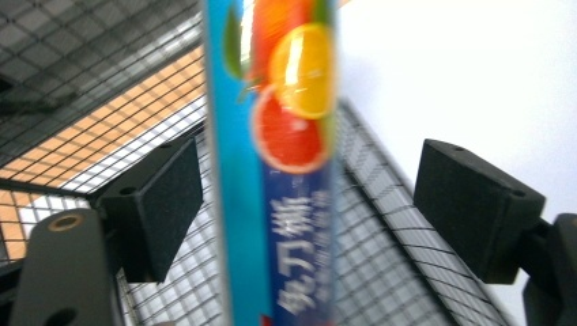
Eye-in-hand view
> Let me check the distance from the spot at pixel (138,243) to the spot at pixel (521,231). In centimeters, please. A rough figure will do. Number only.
9
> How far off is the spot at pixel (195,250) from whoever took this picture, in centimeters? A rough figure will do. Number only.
25
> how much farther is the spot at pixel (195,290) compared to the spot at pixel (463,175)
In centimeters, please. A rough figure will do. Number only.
15
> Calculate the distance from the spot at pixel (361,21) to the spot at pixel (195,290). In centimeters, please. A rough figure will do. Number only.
27
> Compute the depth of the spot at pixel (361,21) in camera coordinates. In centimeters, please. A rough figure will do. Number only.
27
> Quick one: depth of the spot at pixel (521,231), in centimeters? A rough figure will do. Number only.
7
